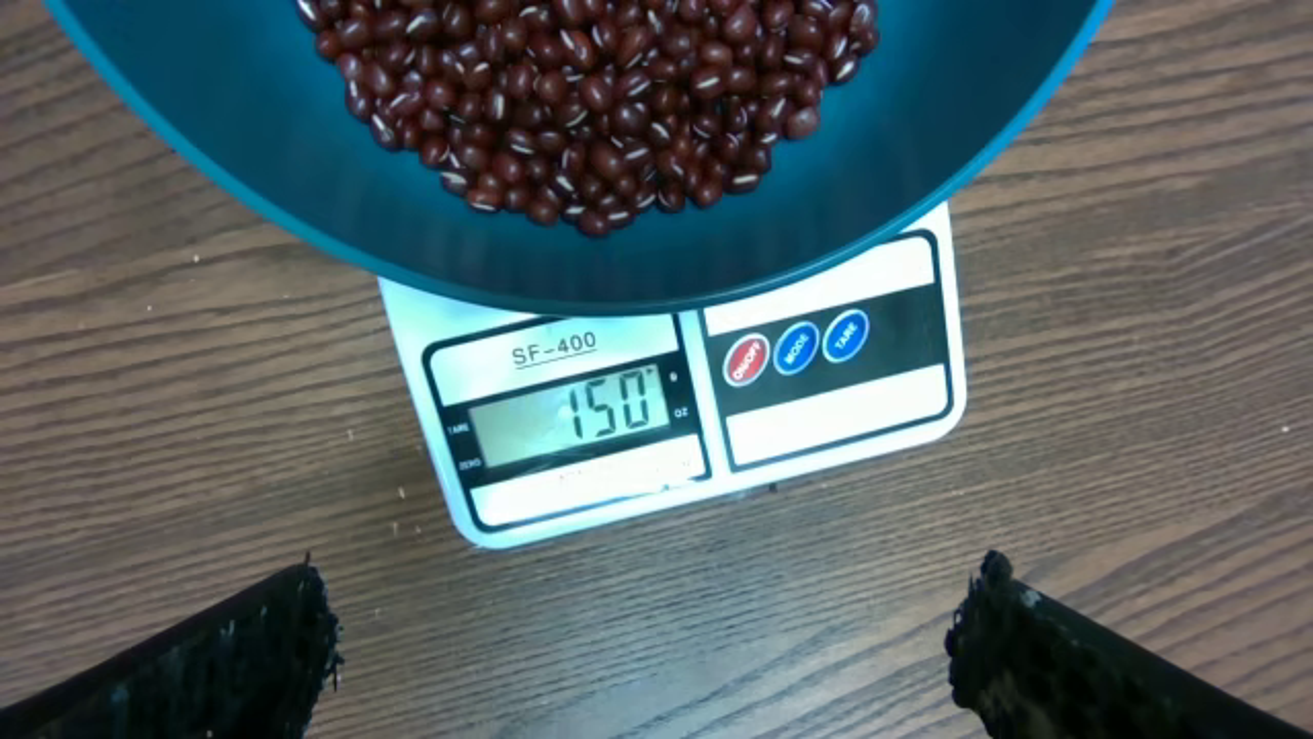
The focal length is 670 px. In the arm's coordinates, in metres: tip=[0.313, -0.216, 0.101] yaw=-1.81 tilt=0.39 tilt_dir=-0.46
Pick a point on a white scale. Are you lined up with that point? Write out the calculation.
White scale: pixel (604, 419)
Spot straight below the gripper: (626, 464)
Error right in the image ≈ -0.006 m
Error up in the image ≈ 0.014 m
Image right, in the arm's axes = (cos(yaw), sin(yaw)) = (cos(-1.81), sin(-1.81)) = (-0.237, -0.972)
Image up, in the arm's axes = (-sin(yaw), cos(yaw)) = (0.972, -0.237)
Move = error right * image right + error up * image up = -0.006 * (-0.237, -0.972) + 0.014 * (0.972, -0.237) = (0.015, 0.003) m
Goal = tip + move = (0.313, -0.216) + (0.015, 0.003) = (0.328, -0.213) m
Distance to move = sqrt(0.015^2 + 0.003^2) = 0.015 m
Lined up (within 0.02 m)? 0.015 < 0.02, so yes
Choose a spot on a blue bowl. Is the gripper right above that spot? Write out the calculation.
Blue bowl: pixel (212, 64)
Spot straight below the gripper: (626, 464)
Error right in the image ≈ -0.072 m
Error up in the image ≈ 0.082 m
Image right, in the arm's axes = (cos(yaw), sin(yaw)) = (cos(-1.81), sin(-1.81)) = (-0.237, -0.972)
Image up, in the arm's axes = (-sin(yaw), cos(yaw)) = (0.972, -0.237)
Move = error right * image right + error up * image up = -0.072 * (-0.237, -0.972) + 0.082 * (0.972, -0.237) = (0.097, 0.051) m
Goal = tip + move = (0.313, -0.216) + (0.097, 0.051) = (0.410, -0.165) m
Distance to move = sqrt(0.097^2 + 0.051^2) = 0.110 m
Lined up (within 0.02 m)? 0.110 >= 0.02, so no
